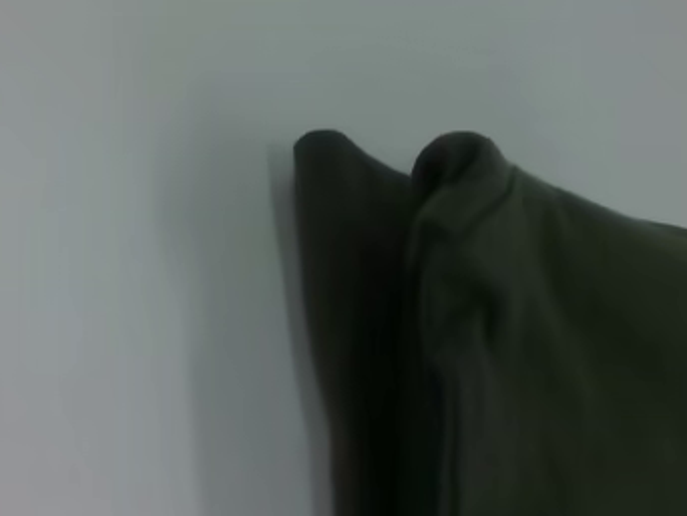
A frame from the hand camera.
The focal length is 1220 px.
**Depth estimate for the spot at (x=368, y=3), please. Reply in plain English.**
Its depth is about 307 millimetres.

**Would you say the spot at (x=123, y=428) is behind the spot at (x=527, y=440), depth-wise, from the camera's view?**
No

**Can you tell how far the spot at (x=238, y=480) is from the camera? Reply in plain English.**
About 222 millimetres.

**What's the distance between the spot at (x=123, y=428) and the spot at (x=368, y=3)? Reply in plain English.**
Around 139 millimetres.

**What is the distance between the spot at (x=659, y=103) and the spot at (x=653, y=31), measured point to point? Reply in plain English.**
Straight line: 29 millimetres.

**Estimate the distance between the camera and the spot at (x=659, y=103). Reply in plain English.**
Its depth is about 347 millimetres.

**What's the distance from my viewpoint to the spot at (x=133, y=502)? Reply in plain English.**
That's 210 millimetres.

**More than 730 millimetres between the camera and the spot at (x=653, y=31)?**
No

